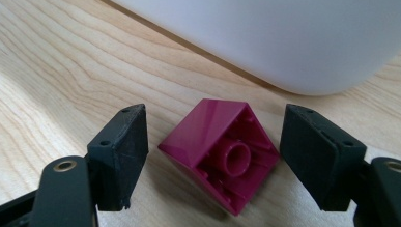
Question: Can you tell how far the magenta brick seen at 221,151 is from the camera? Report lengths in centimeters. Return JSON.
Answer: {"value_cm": 7.4}

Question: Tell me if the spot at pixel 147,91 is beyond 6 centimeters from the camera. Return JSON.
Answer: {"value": true}

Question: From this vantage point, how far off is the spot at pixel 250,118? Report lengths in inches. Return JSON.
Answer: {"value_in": 3.0}

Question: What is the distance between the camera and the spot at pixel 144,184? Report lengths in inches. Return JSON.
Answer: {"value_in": 4.0}

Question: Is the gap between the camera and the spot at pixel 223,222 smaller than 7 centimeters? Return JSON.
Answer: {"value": false}

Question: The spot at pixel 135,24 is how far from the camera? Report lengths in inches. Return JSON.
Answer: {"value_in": 5.8}

